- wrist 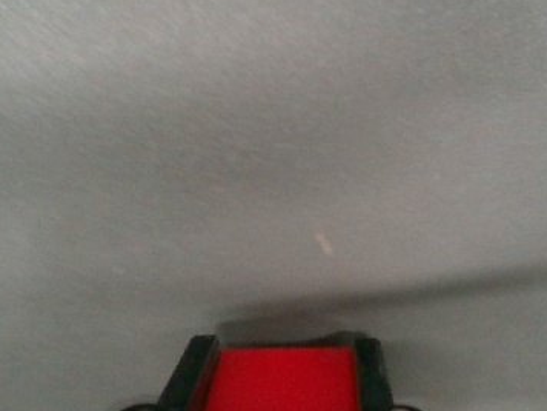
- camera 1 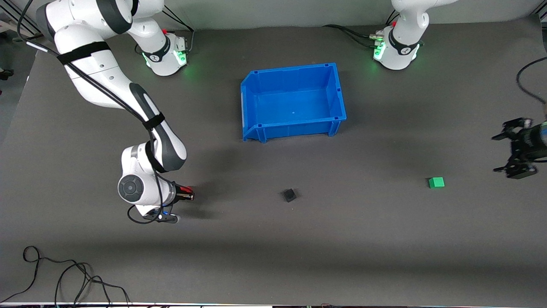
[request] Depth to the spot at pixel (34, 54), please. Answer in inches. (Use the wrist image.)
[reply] 5.2
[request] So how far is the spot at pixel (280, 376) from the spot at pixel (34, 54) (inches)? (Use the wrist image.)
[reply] 3.6
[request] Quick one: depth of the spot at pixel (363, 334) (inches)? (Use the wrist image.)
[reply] 5.9
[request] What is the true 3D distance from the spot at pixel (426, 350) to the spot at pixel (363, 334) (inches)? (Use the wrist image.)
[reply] 0.6
